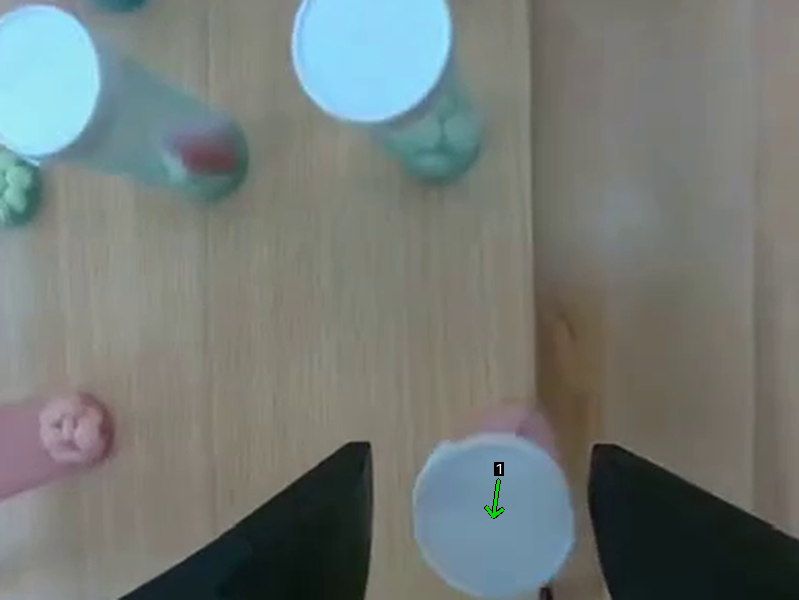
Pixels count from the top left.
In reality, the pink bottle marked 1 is 2.5 centimetres wide.
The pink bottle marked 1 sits 10.6 centimetres from the camera.
